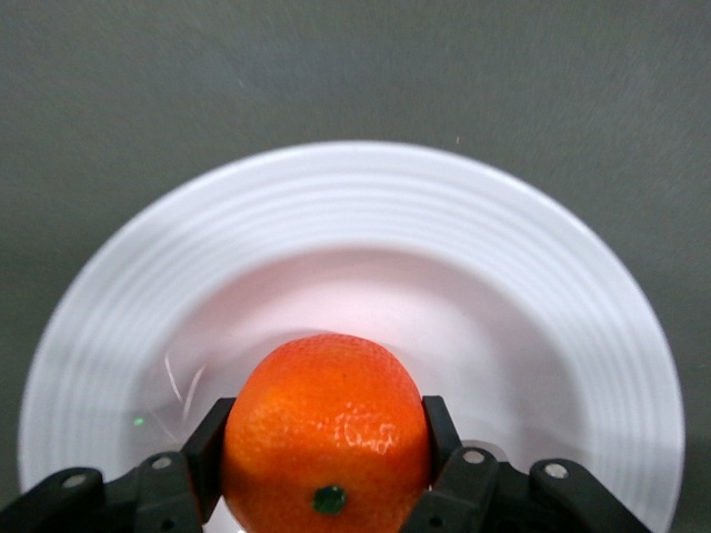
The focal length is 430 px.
Question: Could you estimate how far pixel (309, 217) is from the camera in m? Reply in plain English.
Answer: 0.139 metres, roughly.

Question: depth of the orange near (328, 433)
Measure in m. Reply in plain English.
Answer: I'd estimate 0.117 metres.

Question: depth check: pixel (689, 339) vs the plate near (367, 199), which is farther
Reply in plain English.
Answer: My answer is pixel (689, 339).

Question: The plate near (367, 199) to the orange near (328, 433), how far in m? Reply in plain English.
Answer: Approximately 0.070 metres.

Question: How much distance separates the camera from pixel (162, 36) in m? Reply in plain English.
Answer: Roughly 0.147 metres from the viewpoint.

Question: Which of pixel (103, 148) or pixel (311, 151) is the shorter distance from the camera? Reply in plain English.
Answer: Pixel (311, 151).

Question: Please report the distance between the lens and pixel (489, 113). Measure in m. Reply in plain English.
Answer: I'd estimate 0.155 metres.

Question: Could you check if pixel (208, 422) is closer to the camera than 0.09 metres?
Answer: No.

